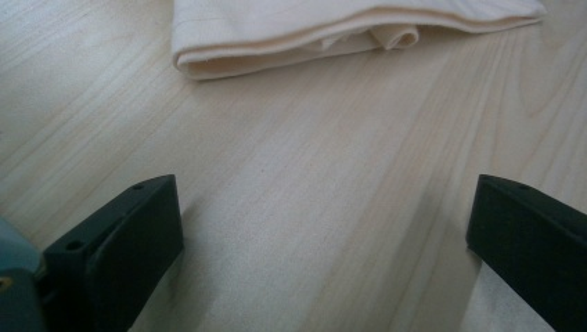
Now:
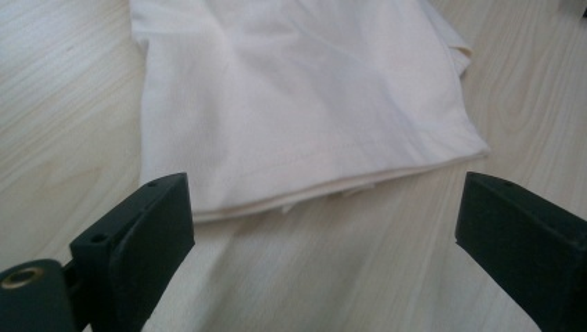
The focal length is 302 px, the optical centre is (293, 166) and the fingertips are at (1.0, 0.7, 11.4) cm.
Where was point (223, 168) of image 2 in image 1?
[259, 5]
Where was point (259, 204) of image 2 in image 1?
[297, 36]
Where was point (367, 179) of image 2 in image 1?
[413, 16]
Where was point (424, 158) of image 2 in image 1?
[473, 12]
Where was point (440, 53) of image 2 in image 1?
out of view
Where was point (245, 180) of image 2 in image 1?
[283, 15]
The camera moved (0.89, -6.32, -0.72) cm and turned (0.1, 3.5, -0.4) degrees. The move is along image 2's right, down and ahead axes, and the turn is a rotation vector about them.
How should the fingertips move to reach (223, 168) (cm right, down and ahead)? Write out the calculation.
Match in image 1: (259, 5)
Lens distortion: small
Without the rotation = (259, 5) rotated by (-0.1, -3.5, 0.4) degrees = (241, 4)
Shift in y = 4 - 168 = -164 px
Pixels from centre = 4 - 166 = -162 px
Depth = (focal length * move down - pixels from centre * move ahead) / shift = (302 * (-6.32) - (-162) * (-0.72)) / (-164) = (-1908.64 - 116.64) / (-164) = -2025.28 / (-164) = 12.3 cm
Right of the camera = (x - centre x) * depth / focal length = (223 - 293) * 12.3 / 302 = -2.9 cm
Down from the camera = (y - centre y) * depth / focal length = (168 - 166) * 12.3 / 302 = 0.1 cm
From the fingertips = (right, down, depth) - fingertips = (-2.9, 0.1, 12.3) - (1.0, 0.7, 11.4) = (-3.9, -0.6, 0.9) cm
Between the fingers? maybe
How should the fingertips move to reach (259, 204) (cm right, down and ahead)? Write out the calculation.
Match in image 1: (297, 36)
Lens distortion: small
Without the rotation = (297, 36) rotated by (-0.1, -3.5, 0.4) degrees = (279, 36)
Shift in y = 36 - 204 = -168 px
Pixels from centre = 36 - 166 = -130 px
Depth = (focal length * move down - pixels from centre * move ahead) / shift = (302 * (-6.32) - (-130) * (-0.72)) / (-168) = (-1908.64 - 93.6) / (-168) = -2002.24 / (-168) = 11.9 cm
Right of the camera = (x - centre x) * depth / focal length = (259 - 293) * 11.9 / 302 = -1.3 cm
Down from the camera = (y - centre y) * depth / focal length = (204 - 166) * 11.9 / 302 = 1.5 cm
From the fingertips = (right, down, depth) - fingertips = (-1.3, 1.5, 11.9) - (1.0, 0.7, 11.4) = (-2.3, 0.8, 0.5) cm
Between the fingers? maybe
